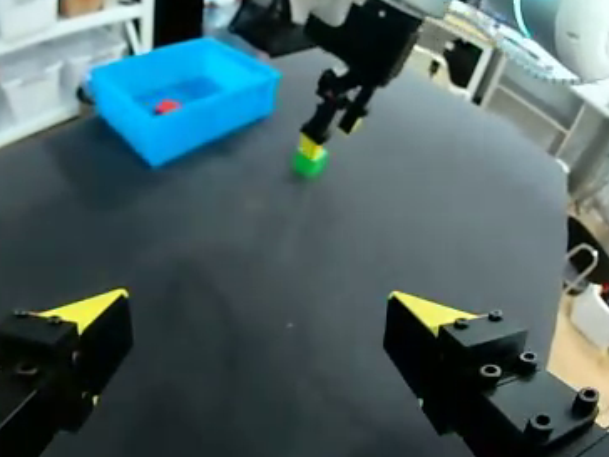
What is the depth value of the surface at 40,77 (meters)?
I'd estimate 1.048 m.
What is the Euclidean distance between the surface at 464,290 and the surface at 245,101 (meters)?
0.376 m
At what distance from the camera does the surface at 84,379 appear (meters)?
0.072 m from the camera.
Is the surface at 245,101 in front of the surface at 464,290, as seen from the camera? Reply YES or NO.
NO
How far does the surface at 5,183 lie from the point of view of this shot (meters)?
I'd say 0.300 m.
